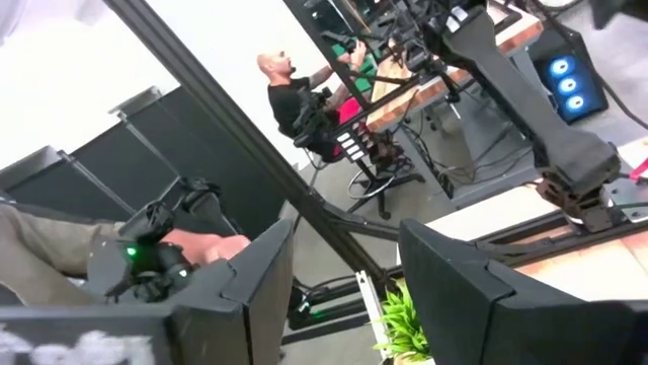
Determine the distance from the table located at <403, 99> to the surface at <482, 315>. Round it.

approx 152 cm

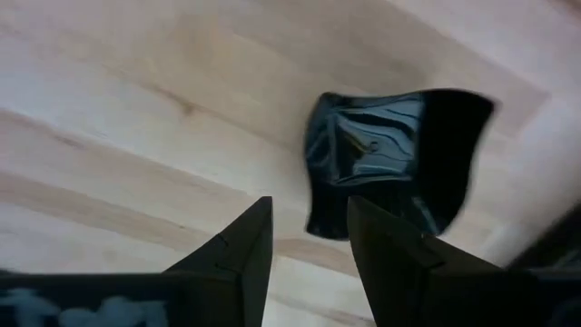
Determine the distance from the square raised-rim black plate located at <390, 155> to the surface at <300, 45>. Round it.

approx 8 cm

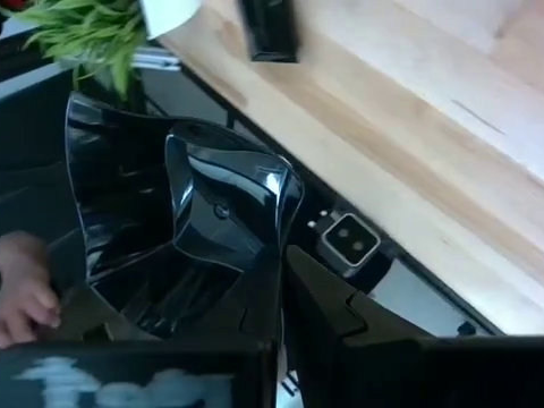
Determine the distance from the glossy black square plate located at <176, 237> to the surface at <253, 274>. Round it.

approx 7 cm

